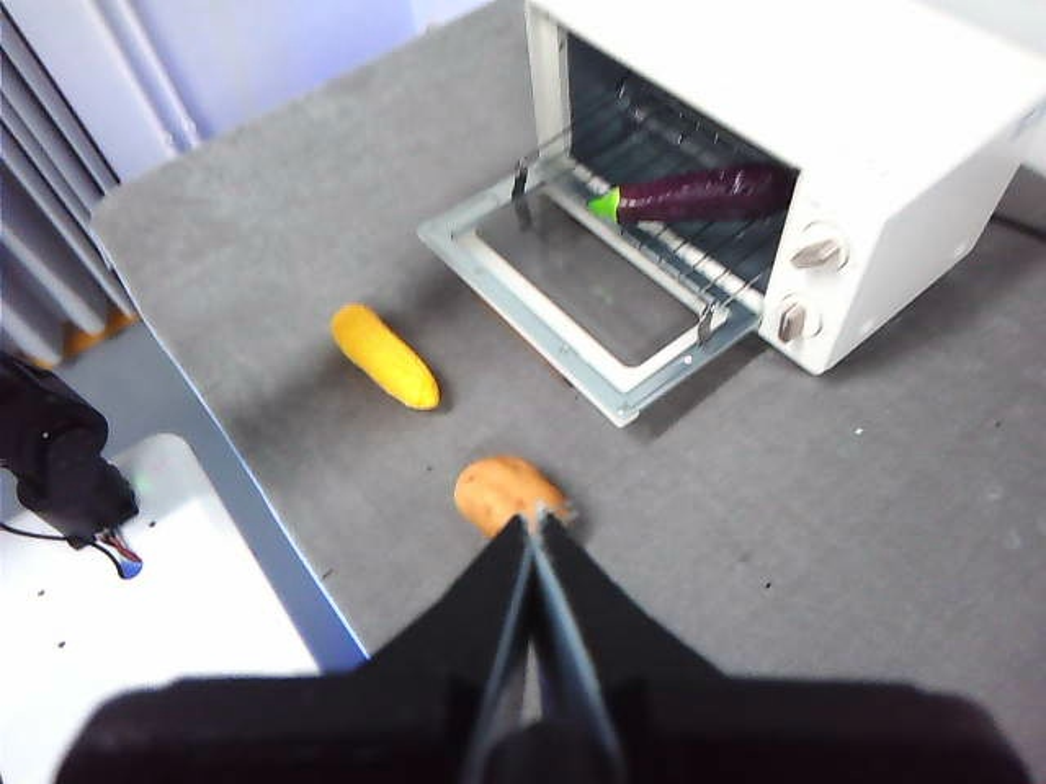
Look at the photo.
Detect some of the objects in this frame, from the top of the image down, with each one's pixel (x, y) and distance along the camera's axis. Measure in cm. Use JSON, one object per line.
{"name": "white toaster oven", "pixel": [901, 126], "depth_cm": 49.7}
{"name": "purple eggplant", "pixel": [747, 190], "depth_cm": 59.3}
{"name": "yellow squash", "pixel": [363, 337], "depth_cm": 64.3}

